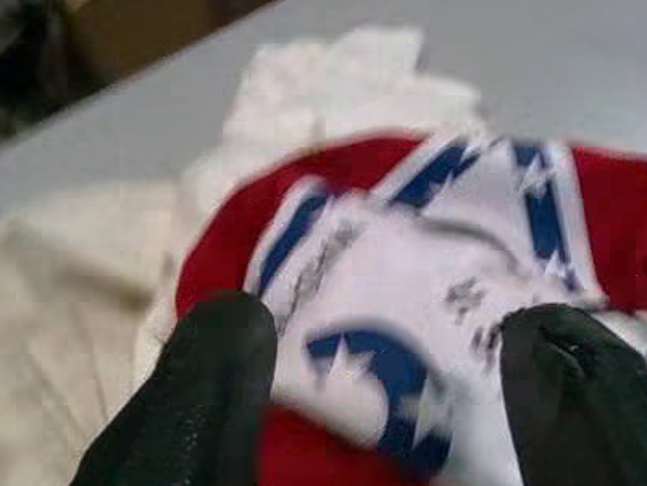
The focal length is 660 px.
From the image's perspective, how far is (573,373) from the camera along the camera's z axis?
76 millimetres

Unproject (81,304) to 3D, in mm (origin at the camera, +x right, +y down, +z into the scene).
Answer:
(-115, 29, 310)

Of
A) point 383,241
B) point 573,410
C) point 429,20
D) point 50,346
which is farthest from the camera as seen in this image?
point 429,20

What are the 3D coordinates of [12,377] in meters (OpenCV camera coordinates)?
(-0.135, 0.058, 0.281)

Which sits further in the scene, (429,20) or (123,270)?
(429,20)

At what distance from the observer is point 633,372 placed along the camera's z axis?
73 mm

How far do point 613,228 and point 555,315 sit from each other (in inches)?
5.02

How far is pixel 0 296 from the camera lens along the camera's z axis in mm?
318

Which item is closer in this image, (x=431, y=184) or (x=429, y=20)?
(x=431, y=184)

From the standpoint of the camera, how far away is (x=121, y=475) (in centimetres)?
6.1

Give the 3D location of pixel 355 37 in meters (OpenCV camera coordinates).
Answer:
(0.022, -0.141, 0.459)

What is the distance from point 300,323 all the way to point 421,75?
0.31 metres

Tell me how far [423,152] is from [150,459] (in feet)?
0.59

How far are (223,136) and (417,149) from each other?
0.19m

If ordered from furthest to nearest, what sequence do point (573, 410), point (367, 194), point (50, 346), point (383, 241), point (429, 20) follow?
point (429, 20) → point (50, 346) → point (367, 194) → point (383, 241) → point (573, 410)

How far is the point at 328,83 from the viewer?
0.42 meters

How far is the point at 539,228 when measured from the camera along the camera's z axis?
209mm

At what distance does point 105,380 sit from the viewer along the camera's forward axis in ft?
0.91

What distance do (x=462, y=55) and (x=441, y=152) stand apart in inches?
9.43

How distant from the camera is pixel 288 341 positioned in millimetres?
159

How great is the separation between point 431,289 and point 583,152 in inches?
3.60

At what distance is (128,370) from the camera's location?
0.28 m

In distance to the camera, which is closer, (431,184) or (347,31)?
(431,184)
